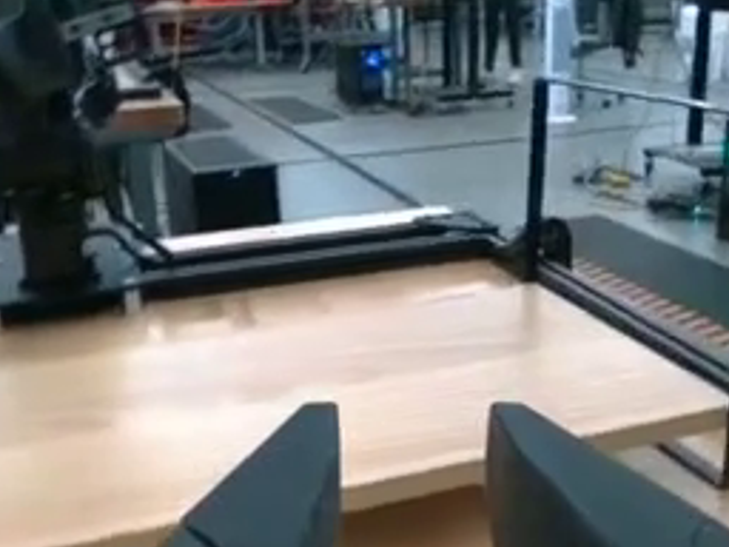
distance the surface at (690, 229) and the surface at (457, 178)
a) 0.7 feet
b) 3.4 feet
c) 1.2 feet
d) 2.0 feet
b)
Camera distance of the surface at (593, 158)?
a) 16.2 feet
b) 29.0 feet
a)
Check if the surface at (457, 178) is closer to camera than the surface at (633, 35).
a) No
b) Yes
b)
